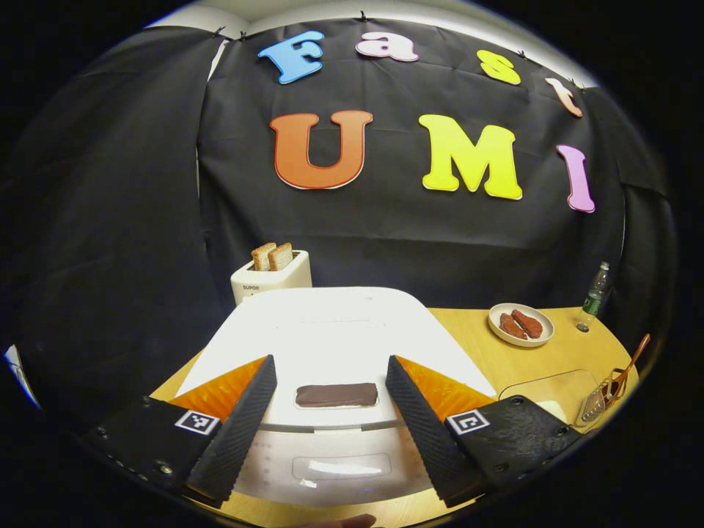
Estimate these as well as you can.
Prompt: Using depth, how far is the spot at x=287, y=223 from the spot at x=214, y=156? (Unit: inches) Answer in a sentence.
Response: A straight line from the spot at x=287, y=223 to the spot at x=214, y=156 would be 14.1 in long.

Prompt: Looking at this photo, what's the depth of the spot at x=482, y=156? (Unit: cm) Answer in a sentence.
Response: Measured from the camera, the spot at x=482, y=156 is 54.1 cm away.

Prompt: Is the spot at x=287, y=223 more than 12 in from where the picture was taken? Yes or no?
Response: yes

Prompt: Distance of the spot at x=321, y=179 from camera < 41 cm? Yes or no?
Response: no

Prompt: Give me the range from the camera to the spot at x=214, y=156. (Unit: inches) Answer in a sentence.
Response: The estimated depth of the spot at x=214, y=156 from the camera is 22.5 in.

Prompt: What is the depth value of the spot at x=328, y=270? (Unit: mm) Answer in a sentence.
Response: In this image, the depth of the spot at x=328, y=270 is roughly 681 mm.

